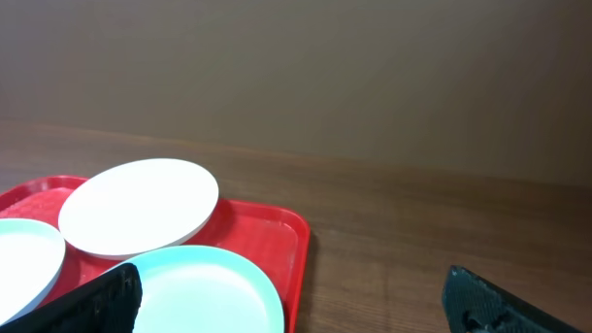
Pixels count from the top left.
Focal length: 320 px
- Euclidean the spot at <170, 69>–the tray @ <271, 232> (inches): 15.0
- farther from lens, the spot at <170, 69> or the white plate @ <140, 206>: spot at <170, 69>
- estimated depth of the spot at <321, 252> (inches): 14.9
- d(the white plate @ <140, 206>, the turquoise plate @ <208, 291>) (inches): 7.1
